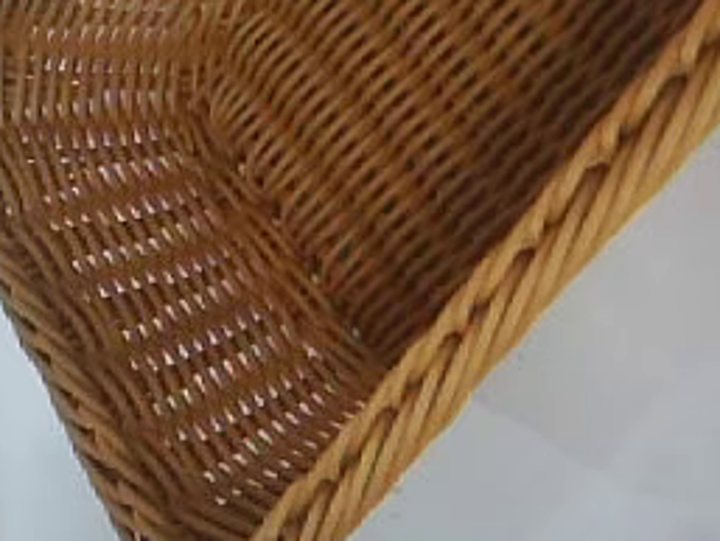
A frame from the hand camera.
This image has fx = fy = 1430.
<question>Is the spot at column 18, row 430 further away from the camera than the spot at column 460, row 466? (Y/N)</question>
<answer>Y</answer>
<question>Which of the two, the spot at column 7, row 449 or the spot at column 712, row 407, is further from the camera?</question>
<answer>The spot at column 7, row 449</answer>
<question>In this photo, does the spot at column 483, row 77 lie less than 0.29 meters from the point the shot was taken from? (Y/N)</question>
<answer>N</answer>
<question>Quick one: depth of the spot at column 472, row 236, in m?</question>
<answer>0.376 meters</answer>
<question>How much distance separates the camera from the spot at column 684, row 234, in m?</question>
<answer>0.339 meters</answer>
